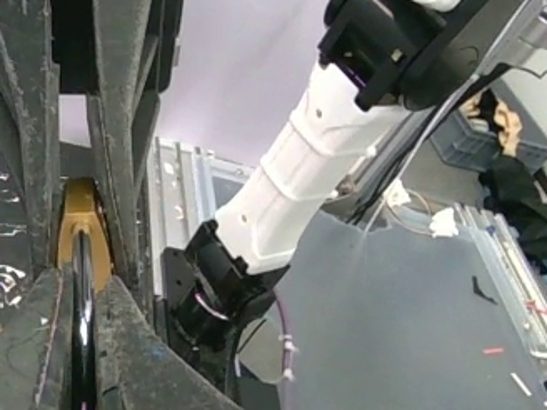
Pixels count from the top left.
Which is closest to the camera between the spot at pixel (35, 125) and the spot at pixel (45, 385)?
The spot at pixel (45, 385).
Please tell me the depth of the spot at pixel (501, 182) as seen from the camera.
2876 millimetres.
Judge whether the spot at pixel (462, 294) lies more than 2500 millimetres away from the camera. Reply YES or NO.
NO.
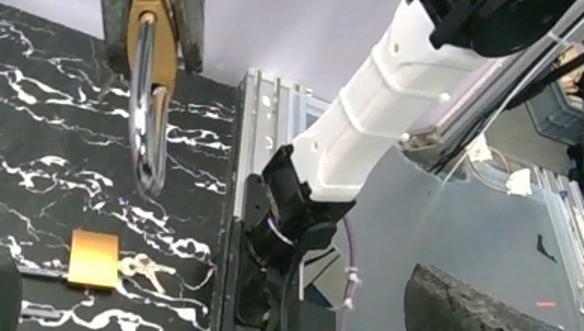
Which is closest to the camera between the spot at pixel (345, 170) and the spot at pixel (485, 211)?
The spot at pixel (345, 170).
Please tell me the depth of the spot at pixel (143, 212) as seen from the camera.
677 millimetres.
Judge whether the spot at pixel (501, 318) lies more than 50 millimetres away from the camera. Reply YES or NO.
YES.
